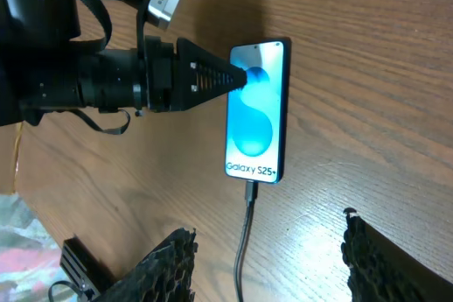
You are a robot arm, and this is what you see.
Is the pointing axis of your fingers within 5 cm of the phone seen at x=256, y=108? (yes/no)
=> Yes
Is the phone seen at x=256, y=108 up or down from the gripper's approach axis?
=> Down
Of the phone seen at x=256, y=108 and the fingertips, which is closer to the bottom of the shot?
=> The fingertips
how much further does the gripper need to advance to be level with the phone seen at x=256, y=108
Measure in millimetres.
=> 240 mm
